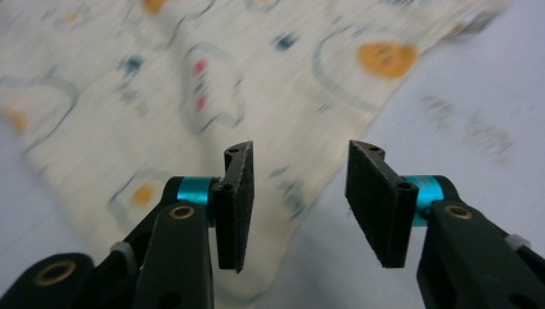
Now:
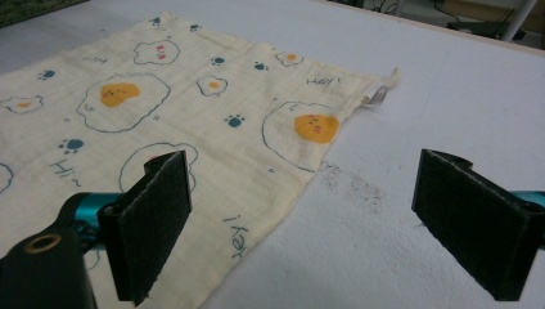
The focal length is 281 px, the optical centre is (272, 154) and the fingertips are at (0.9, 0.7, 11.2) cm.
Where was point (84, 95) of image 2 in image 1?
[130, 4]
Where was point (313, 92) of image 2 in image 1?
[387, 13]
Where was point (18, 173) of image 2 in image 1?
[78, 98]
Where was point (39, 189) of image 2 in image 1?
[104, 117]
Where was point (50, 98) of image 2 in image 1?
[96, 8]
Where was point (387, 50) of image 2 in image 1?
out of view
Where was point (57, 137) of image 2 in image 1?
[112, 55]
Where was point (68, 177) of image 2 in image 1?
[133, 104]
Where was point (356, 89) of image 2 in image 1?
[447, 13]
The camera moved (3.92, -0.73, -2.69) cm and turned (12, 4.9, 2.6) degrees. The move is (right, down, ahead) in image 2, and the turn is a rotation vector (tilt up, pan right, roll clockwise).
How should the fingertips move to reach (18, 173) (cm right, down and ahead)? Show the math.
In image 1: (78, 98)
Lens distortion: small
With the camera's turn undone = (78, 98) rotated by (-12, -4.9, -2.6) degrees = (43, 166)
Disparity in x = 43 - 18 = 25 px
Pixels from centre = 43 - 272 = -229 px
Depth = (focal length × move right - pixels from centre × move ahead) / disparity = (281 × 3.92 - (-229) × (-2.69)) / 25 = (1101.52 - 616.01) / 25 = 485.51 / 25 = 19.4 cm
Right of the camera ≈ -17.7 cm
Down from the camera ≈ 1.3 cm
From the fingertips = (right, down, depth) - fingertips = (-17.7, 1.3, 19.4) - (0.9, 0.7, 11.2) = (-18.6, 0.6, 8.2) cm
Would the fingertips close on that exact spot? no
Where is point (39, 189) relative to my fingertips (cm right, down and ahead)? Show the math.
In image 1: (104, 117)
Lens distortion: small
With the camera's turn undone = (104, 117) rotated by (-12, -4.9, -2.6) degrees = (70, 184)
Disparity in x = 70 - 39 = 31 px
Pixels from centre = 70 - 272 = -202 px
Depth = (focal length × move right - pixels from centre × move ahead) / disparity = (281 × 3.92 - (-202) × (-2.69)) / 31 = (1101.52 - 543.38) / 31 = 558.14 / 31 = 18.0 cm
Right of the camera ≈ -15.1 cm
Down from the camera ≈ 2.3 cm
From the fingertips = (right, down, depth) - fingertips = (-15.1, 2.3, 18.0) - (0.9, 0.7, 11.2) = (-16.0, 1.6, 6.8) cm
Would the fingertips close on that exact spot? no
